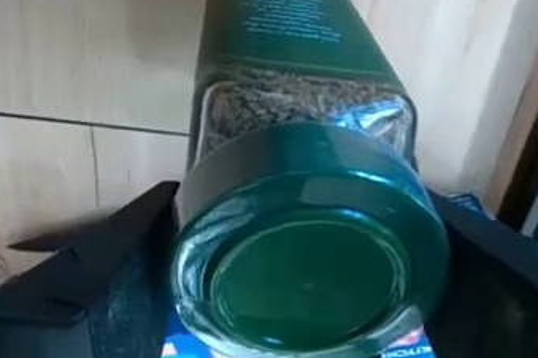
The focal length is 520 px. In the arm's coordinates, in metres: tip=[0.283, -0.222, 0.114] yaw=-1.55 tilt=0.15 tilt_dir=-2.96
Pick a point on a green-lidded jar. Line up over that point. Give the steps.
Green-lidded jar: at (305, 257)
Spot straight below the gripper: (292, 202)
Gap right in the picture ≈ -0.003 m
Gap up in the picture ≈ 0.015 m, ignoring height (the point only appears below the landing spot because of the viewpoint)
Picture right, in the arm's axes = (cos(yaw), sin(yaw)) = (cos(-1.55), sin(-1.55)) = (0.021, -1.000)
Picture up, in the arm's axes = (-sin(yaw), cos(yaw)) = (1.000, 0.021)
Move = gap right * picture right + gap up * picture up = -0.003 * (0.021, -1.000) + 0.015 * (1.000, 0.021) = (0.015, 0.003) m
Goal = tip + move = (0.283, -0.222) + (0.015, 0.003) = (0.298, -0.219) m
Distance to move = sqrt(0.015^2 + 0.003^2) = 0.015 m
Lined up before the move (within 0.02 m)? 0.015 < 0.02, so yes
